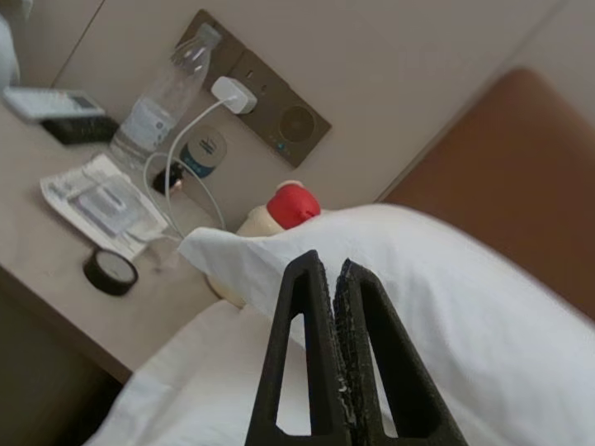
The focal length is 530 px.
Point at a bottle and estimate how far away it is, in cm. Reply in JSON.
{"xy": [162, 105], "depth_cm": 83.8}
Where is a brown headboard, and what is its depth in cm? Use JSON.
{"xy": [521, 177], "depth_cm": 81.8}
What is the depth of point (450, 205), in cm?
85.4
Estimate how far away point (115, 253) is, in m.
0.614
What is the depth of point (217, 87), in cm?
81.7
